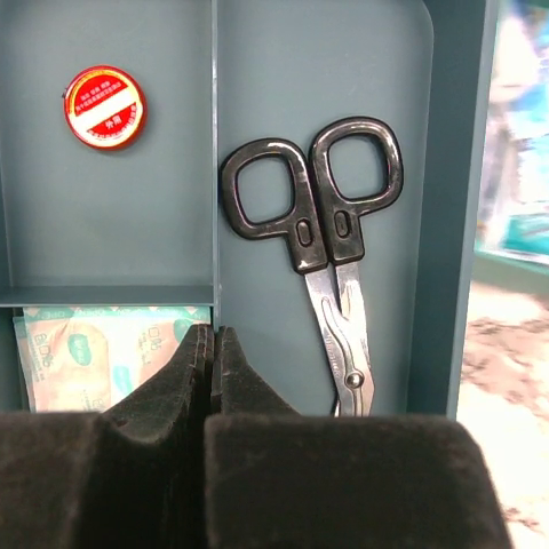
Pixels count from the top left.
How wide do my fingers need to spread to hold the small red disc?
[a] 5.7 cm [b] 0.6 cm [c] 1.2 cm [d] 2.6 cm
[d]
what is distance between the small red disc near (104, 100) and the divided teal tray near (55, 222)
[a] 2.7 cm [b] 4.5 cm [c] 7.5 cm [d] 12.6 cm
[b]
